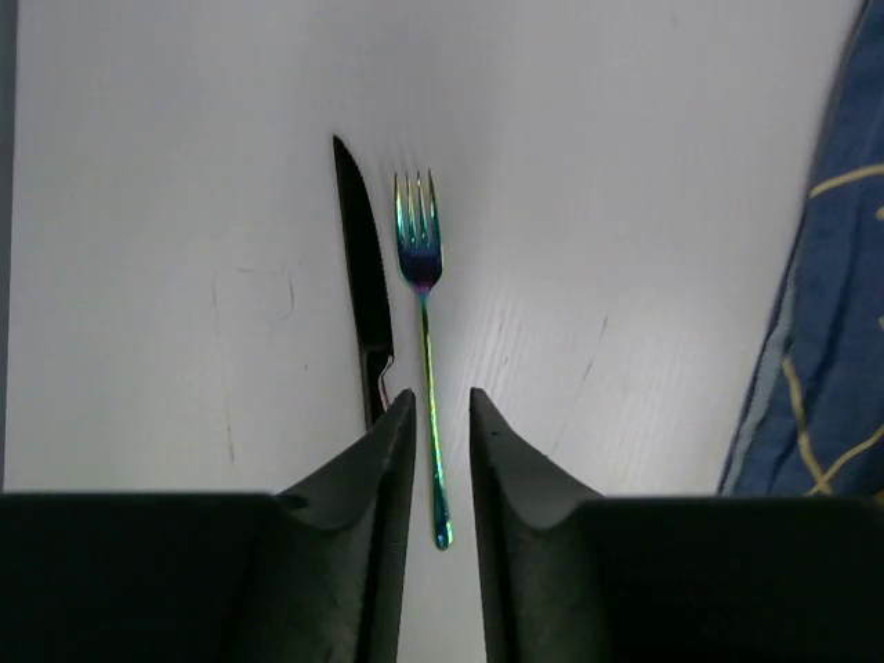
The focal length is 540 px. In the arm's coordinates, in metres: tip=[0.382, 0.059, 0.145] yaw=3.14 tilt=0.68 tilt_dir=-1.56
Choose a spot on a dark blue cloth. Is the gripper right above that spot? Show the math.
Dark blue cloth: pixel (823, 351)
Going straight down, the gripper lands at: (446, 316)
Offset right in the image ≈ 0.201 m
Offset up in the image ≈ -0.021 m
Image right, in the arm's axes = (cos(yaw), sin(yaw)) = (cos(3.14), sin(3.14)) = (-1.000, 0.002)
Image up, in the arm's axes = (-sin(yaw), cos(yaw)) = (-0.002, -1.000)
Move = offset right × image right + offset up × image up = 0.201 × (-1.000, 0.002) + (-0.021) × (-0.002, -1.000) = (-0.201, 0.021) m
Target = tip + move = (0.382, 0.059) + (-0.201, 0.021) = (0.181, 0.080) m
Distance to move = √((-0.201)² + 0.021²) = 0.202 m
Lined up (within 0.02 m)? 0.202 ≥ 0.02, so no
